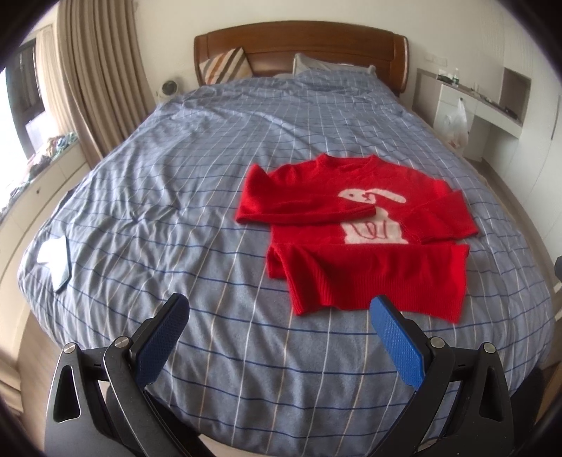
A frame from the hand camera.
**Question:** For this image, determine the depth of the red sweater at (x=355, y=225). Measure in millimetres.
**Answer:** 350 millimeters.

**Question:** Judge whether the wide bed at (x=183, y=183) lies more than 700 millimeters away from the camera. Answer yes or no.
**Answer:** No.

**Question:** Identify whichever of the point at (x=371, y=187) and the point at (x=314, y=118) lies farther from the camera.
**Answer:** The point at (x=314, y=118).

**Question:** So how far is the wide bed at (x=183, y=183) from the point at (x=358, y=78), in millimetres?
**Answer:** 1374 millimeters.

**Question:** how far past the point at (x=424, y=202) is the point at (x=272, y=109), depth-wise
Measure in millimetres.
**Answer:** 468 millimeters.

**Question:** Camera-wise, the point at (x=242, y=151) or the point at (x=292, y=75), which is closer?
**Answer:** The point at (x=242, y=151).

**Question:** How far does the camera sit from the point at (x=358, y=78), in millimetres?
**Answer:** 1128 millimeters.

